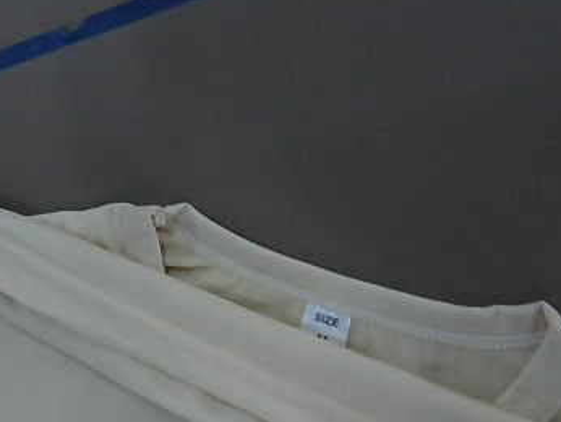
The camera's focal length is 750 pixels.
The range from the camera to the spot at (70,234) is 0.344 m.
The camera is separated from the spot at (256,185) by 0.323 m.
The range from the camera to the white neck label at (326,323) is 0.313 m.
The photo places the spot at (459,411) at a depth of 0.291 m.
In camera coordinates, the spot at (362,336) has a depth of 0.309 m.
